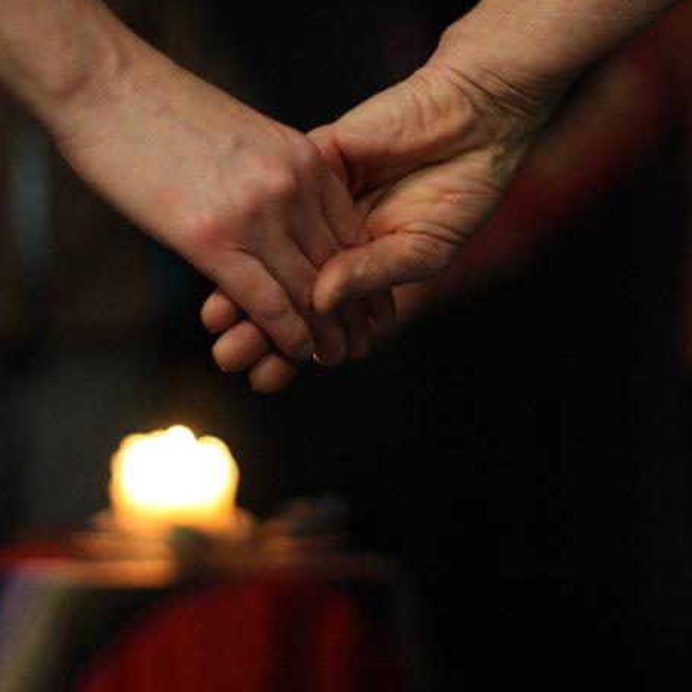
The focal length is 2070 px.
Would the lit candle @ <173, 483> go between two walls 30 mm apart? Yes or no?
No.
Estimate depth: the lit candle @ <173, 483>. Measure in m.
About 1.265 m from the camera.
